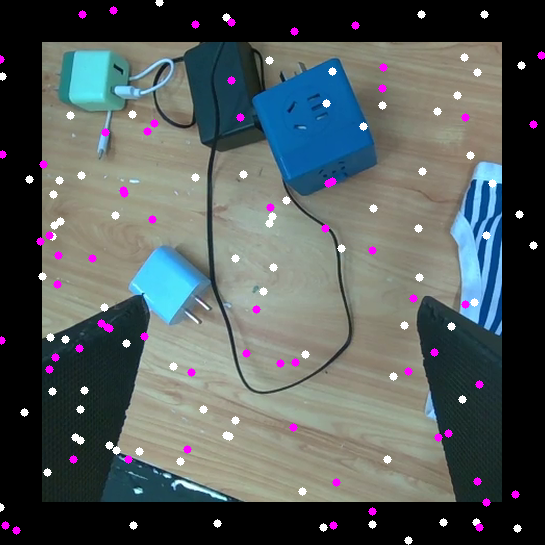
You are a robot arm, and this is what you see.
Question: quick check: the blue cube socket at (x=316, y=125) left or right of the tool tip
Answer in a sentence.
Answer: Relative to the end effector, the blue cube socket at (x=316, y=125) falls on the right.

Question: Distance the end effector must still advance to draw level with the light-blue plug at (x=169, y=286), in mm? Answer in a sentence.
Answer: The forward offset of the light-blue plug at (x=169, y=286) from the gripper's fingertips along the tool axis is 104 mm.

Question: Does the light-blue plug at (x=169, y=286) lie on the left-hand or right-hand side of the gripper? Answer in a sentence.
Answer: Horizontally, the light-blue plug at (x=169, y=286) is offset from the gripper to the left.

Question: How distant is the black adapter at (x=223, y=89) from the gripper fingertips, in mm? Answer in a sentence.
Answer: Measured from the fingertips, the black adapter at (x=223, y=89) is 212 mm away.

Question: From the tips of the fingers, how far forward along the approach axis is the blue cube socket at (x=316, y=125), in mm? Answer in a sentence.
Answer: The along-axis distance from the fingertips to the blue cube socket at (x=316, y=125) works out to 149 mm.

